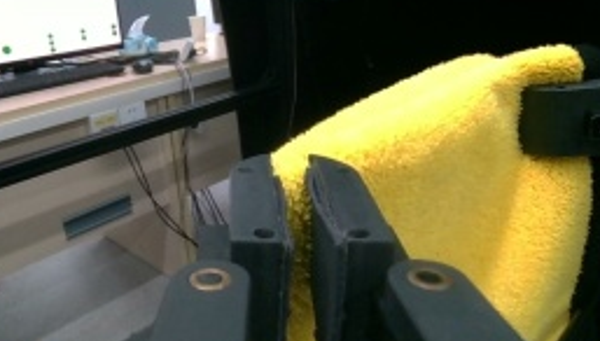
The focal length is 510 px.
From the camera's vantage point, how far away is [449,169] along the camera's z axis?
14.9 cm

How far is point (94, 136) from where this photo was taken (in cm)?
97.4

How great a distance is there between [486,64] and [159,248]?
5.489 feet

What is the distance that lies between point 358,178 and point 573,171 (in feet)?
0.383

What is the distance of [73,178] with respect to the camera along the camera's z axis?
1.285m

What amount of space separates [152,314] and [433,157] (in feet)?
5.109

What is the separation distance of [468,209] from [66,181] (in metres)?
1.293

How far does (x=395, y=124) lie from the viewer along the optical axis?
0.133 metres

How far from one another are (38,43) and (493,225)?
1546 millimetres

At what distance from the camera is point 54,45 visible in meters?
1.450

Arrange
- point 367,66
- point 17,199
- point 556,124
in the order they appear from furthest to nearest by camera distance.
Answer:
point 367,66 → point 17,199 → point 556,124

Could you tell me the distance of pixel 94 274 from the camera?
5.741 feet

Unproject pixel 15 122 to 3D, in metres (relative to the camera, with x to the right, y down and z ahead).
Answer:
(-0.660, -0.111, 1.098)

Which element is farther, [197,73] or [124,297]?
[124,297]

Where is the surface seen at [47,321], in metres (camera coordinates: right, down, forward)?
(-0.796, 0.478, 1.510)

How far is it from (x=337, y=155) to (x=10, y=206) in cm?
129.2

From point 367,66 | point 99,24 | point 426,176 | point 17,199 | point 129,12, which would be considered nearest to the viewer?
point 426,176

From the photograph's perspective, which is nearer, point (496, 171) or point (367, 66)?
point (496, 171)

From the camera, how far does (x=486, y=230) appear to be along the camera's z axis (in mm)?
174

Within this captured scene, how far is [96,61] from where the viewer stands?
4.906 feet

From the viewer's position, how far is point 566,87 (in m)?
0.173

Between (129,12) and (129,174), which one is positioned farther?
(129,12)

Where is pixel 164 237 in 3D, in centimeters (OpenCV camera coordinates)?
(-46.2, 22.7, 168.2)
